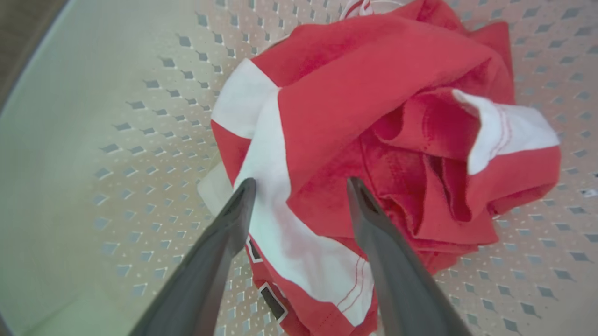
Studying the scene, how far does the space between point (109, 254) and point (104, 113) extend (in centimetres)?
9.8

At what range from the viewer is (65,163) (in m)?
0.107

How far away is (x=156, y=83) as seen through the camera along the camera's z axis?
12.4 cm

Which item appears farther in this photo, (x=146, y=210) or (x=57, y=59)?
(x=146, y=210)

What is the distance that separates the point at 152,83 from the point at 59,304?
0.427 feet

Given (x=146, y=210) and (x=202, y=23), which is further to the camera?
(x=146, y=210)

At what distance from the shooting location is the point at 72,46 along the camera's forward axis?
0.271 feet

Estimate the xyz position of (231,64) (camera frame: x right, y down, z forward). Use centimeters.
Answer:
(-4.6, -7.8, 15.4)

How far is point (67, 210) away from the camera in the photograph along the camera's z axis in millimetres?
118

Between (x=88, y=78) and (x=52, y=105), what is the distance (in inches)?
0.71

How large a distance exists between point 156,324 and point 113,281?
0.438 feet

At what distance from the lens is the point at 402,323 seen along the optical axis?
2.26 inches

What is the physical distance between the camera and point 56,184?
10.8cm

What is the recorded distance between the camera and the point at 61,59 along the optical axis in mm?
82

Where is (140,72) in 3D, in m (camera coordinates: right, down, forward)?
(-0.080, -0.054, 0.112)

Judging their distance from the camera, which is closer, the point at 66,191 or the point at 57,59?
the point at 57,59

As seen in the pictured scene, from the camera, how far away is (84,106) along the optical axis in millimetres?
100
